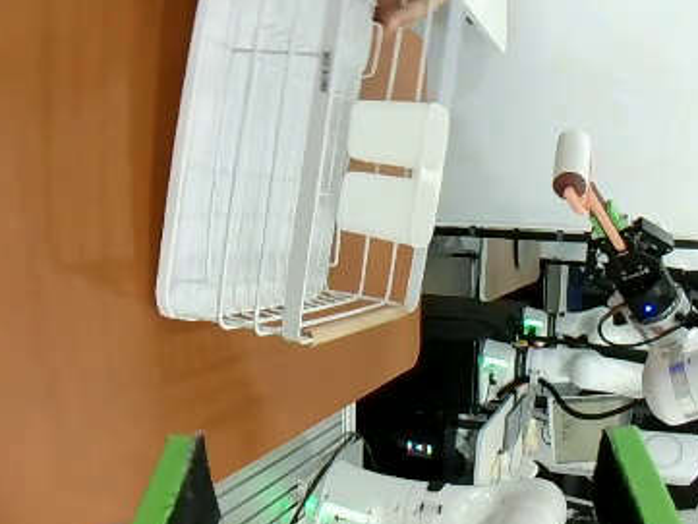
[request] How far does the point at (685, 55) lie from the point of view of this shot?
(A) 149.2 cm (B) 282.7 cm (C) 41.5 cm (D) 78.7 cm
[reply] (A) 149.2 cm
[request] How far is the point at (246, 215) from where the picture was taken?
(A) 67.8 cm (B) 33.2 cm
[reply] (A) 67.8 cm
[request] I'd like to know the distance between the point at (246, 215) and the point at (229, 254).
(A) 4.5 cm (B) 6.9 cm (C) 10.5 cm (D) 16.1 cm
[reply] (A) 4.5 cm
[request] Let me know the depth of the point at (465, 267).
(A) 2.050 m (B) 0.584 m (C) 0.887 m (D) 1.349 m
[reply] (A) 2.050 m
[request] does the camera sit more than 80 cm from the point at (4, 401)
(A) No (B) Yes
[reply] (A) No
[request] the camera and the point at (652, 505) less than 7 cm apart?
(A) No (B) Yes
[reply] (A) No
